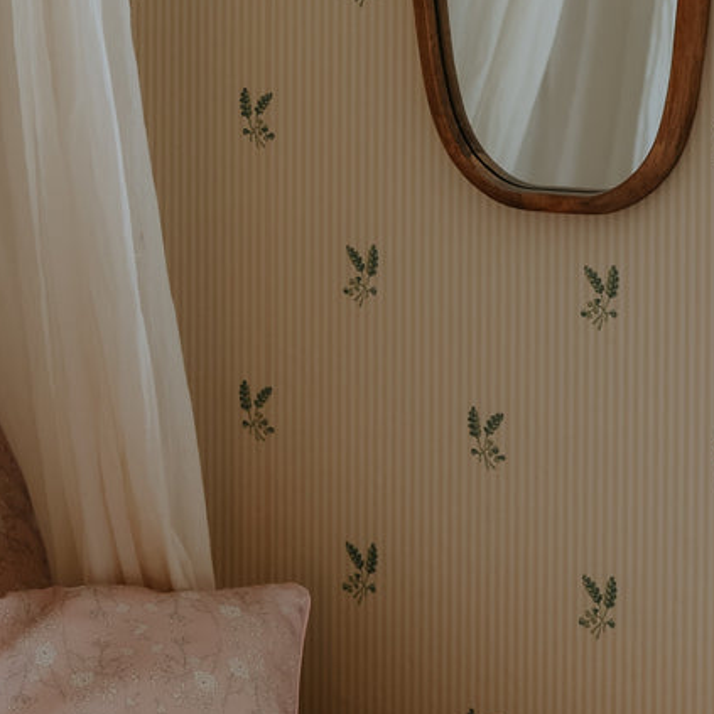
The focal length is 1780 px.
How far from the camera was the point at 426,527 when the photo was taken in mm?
1925

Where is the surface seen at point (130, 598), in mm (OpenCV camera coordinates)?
(-219, 234, 1718)

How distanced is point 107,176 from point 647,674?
0.72 meters

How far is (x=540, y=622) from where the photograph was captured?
1.85 metres

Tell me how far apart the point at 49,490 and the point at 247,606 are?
0.23m

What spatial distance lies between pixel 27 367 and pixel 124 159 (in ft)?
0.75

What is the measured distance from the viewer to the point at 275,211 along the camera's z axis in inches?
78.8

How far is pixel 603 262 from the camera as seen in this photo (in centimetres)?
178

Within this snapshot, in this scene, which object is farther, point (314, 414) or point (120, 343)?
point (314, 414)

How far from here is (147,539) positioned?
1.78 meters

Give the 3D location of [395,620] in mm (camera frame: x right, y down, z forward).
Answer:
(42, 289, 1952)

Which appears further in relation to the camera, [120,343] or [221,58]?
[221,58]

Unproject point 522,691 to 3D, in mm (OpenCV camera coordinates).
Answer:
(173, 351, 1867)

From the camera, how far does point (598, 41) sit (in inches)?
68.1

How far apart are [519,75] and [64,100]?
0.46 meters

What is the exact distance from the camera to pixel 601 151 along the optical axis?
1741 mm

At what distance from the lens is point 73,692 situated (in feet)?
5.34

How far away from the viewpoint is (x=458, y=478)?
190cm

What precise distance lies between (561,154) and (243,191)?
16.4 inches

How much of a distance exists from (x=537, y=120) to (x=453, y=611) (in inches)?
20.8
